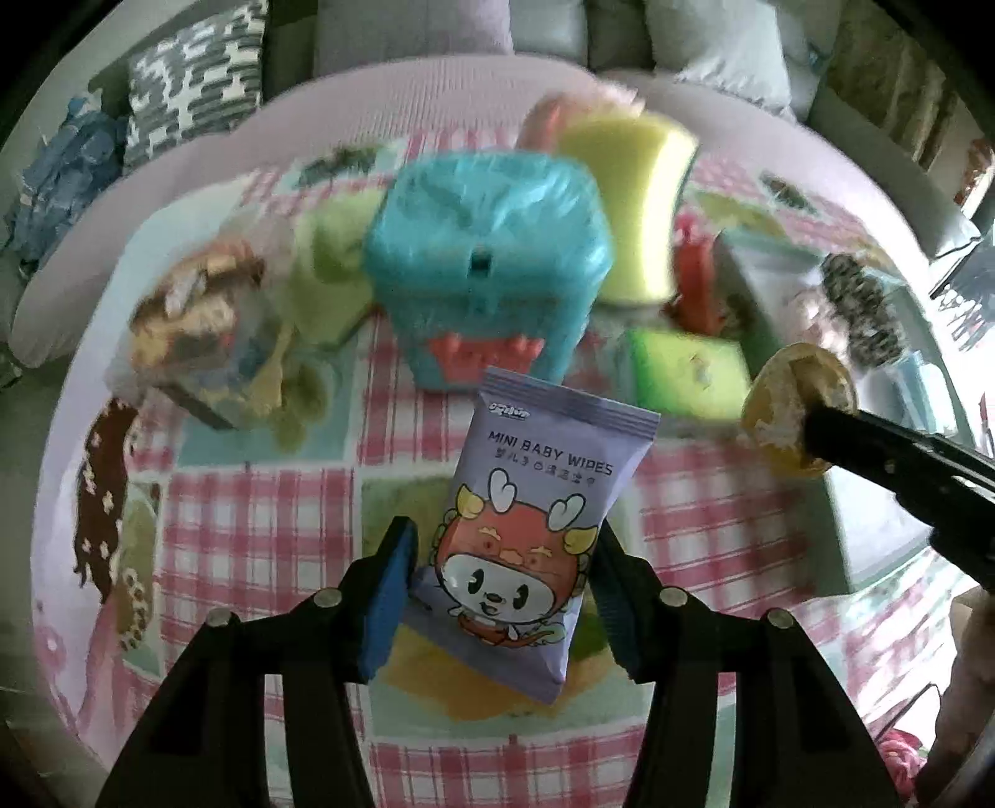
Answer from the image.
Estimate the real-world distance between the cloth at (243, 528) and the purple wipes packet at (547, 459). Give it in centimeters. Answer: Around 14.5cm.
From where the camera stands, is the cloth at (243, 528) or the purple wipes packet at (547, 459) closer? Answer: The purple wipes packet.
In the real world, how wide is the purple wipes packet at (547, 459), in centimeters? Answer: Around 4.5cm.
